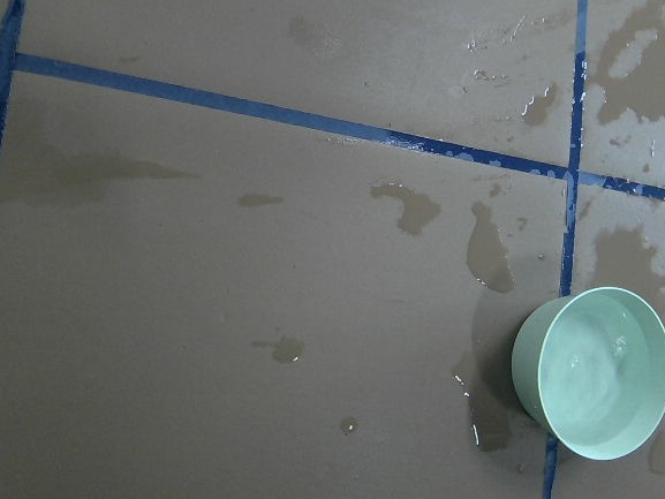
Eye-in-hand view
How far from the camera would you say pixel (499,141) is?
40.1 centimeters.
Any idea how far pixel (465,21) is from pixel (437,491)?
Roughly 33.9 centimeters.
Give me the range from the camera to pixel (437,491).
Approximately 37.5 centimeters.
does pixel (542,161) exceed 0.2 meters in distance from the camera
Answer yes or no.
Yes.
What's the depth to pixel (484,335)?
Around 39.2 centimeters.
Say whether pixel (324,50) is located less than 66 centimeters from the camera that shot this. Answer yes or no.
Yes.
